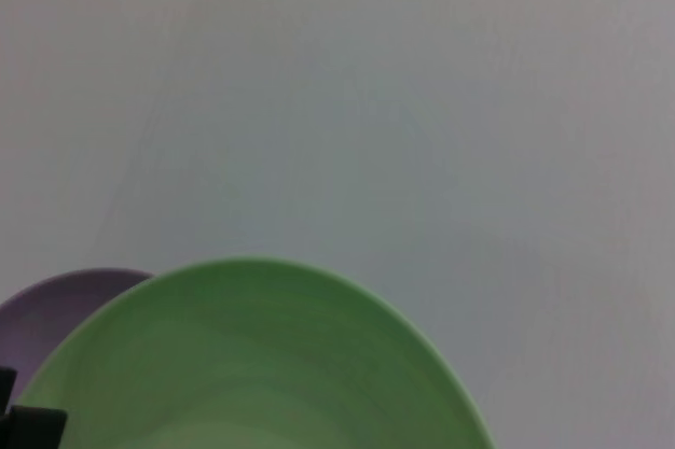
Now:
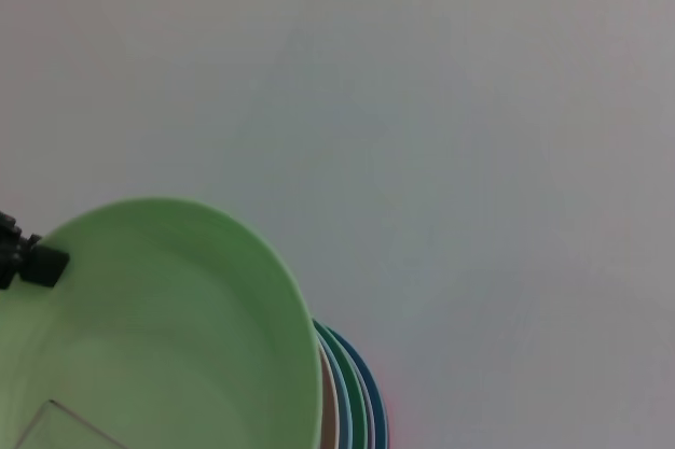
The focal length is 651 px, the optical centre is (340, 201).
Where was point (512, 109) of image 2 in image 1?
[417, 84]
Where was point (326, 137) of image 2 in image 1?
[237, 124]
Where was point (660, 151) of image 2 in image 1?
[554, 116]
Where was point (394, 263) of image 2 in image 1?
[316, 244]
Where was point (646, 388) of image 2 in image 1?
[556, 338]
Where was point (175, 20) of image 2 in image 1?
[66, 13]
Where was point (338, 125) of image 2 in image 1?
[248, 111]
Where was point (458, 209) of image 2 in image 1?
[374, 186]
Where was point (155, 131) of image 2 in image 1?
[57, 131]
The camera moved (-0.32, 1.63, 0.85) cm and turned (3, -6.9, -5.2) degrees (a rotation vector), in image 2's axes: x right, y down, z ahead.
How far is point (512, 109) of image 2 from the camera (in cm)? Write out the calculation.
In image 1: (417, 84)
Lens distortion: small
Without the rotation = (417, 84) rotated by (-3, 6.9, 5.2) degrees = (506, 128)
Shift in y = 128 − 109 = 19 px
Pixels from centre = 128 − 201 = -73 px
Depth = (focal length × move down − pixels from centre × move ahead) / shift = (651 × 1.63 − (-73) × 0.85) / 19 = (1061.13 − (-62.05)) / 19 = 1123.18 / 19 = 59.1 cm
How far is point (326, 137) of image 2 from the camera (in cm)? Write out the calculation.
In image 1: (237, 124)
Lens distortion: small
Without the rotation = (237, 124) rotated by (-3, 6.9, 5.2) degrees = (322, 154)
Shift in y = 154 − 137 = 17 px
Pixels from centre = 154 − 201 = -47 px
Depth = (focal length × move down − pixels from centre × move ahead) / shift = (651 × 1.63 − (-47) × 0.85) / 17 = (1061.13 − (-39.95)) / 17 = 1101.08 / 17 = 64.8 cm
